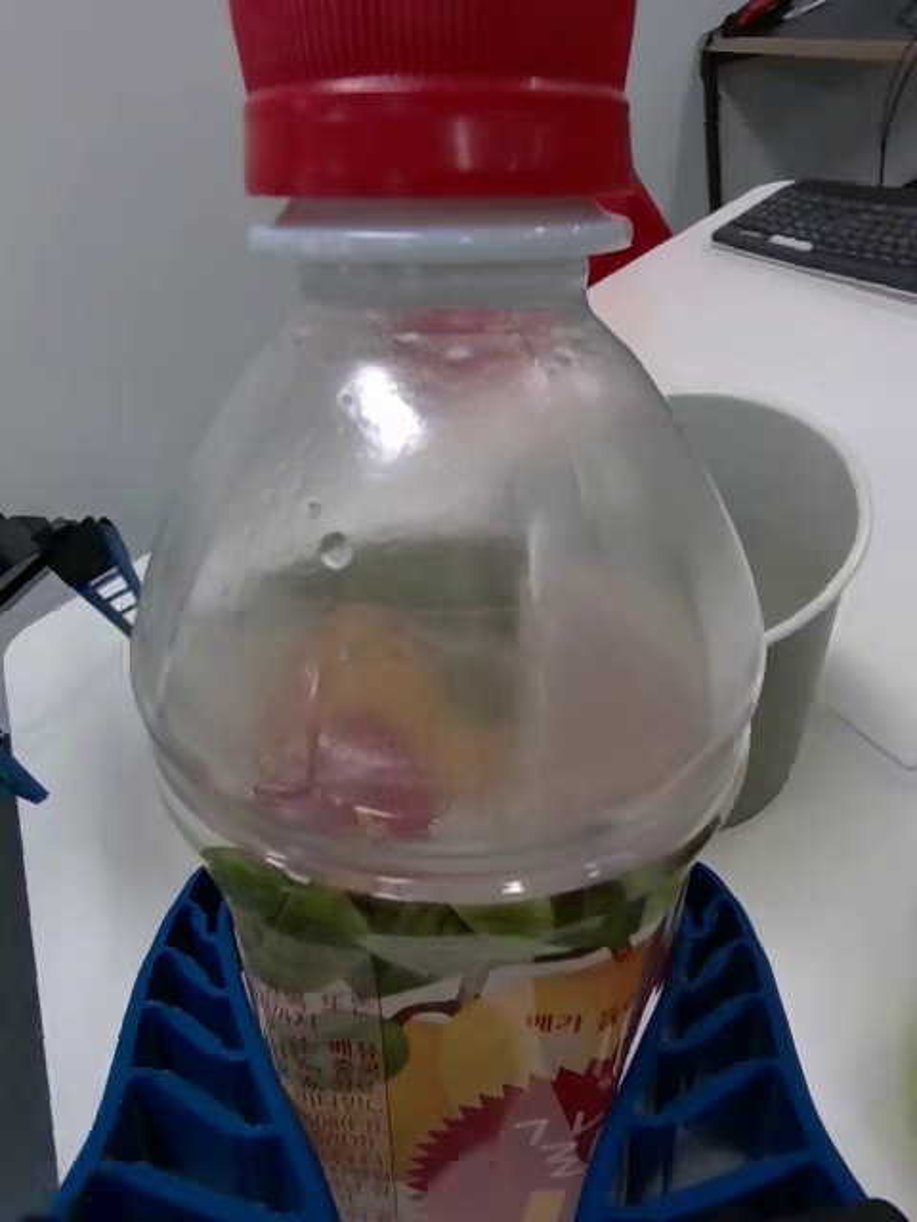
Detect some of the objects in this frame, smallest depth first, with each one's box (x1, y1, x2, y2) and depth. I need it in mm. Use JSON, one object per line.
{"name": "gray cup", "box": [669, 395, 871, 825], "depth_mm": 422}
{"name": "black keyboard", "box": [713, 179, 917, 294], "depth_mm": 848}

